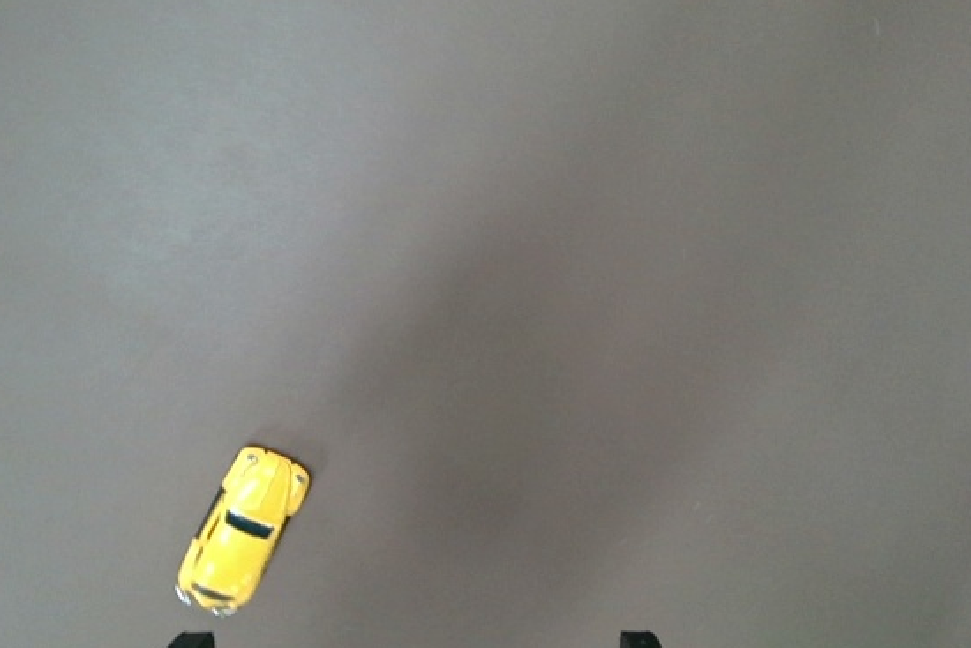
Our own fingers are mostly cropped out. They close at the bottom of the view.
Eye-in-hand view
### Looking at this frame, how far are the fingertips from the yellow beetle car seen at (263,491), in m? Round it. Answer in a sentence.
The gap from the gripper tips to the yellow beetle car seen at (263,491) is around 0.27 m.

